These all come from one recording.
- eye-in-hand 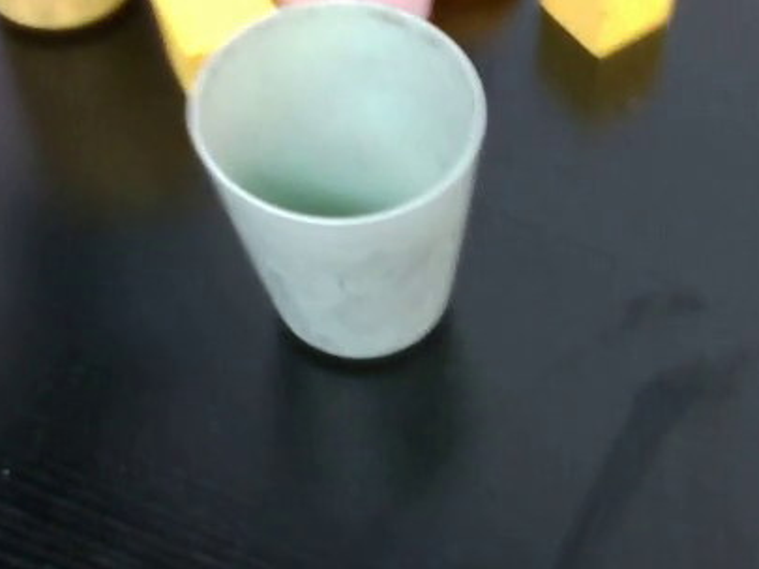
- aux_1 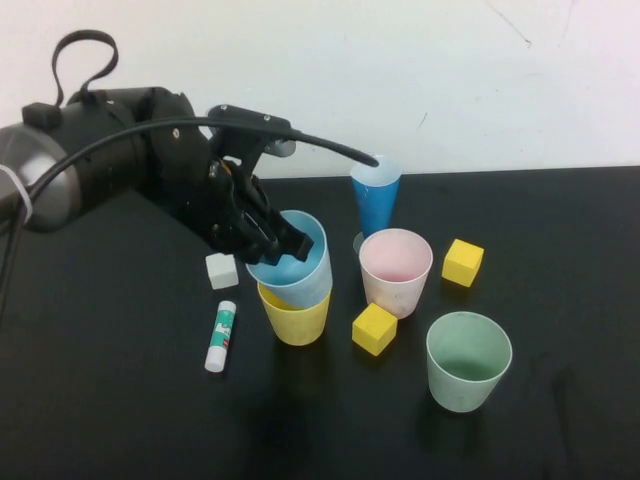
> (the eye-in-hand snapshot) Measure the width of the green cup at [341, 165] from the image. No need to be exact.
8 cm
